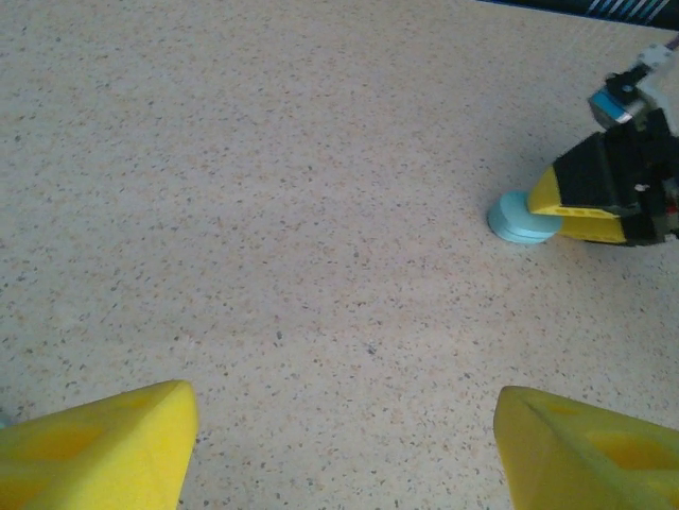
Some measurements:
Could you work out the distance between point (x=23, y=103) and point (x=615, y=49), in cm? They're about 67.1 centimeters apart.
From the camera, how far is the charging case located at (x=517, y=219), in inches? Roughly 13.2 inches from the viewpoint.
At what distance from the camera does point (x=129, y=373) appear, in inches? Somewhere near 9.6 inches.
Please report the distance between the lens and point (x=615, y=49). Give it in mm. The camera is 546 millimeters from point (x=615, y=49).
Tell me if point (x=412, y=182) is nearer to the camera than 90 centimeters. yes
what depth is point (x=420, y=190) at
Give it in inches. I'd say 14.1 inches.
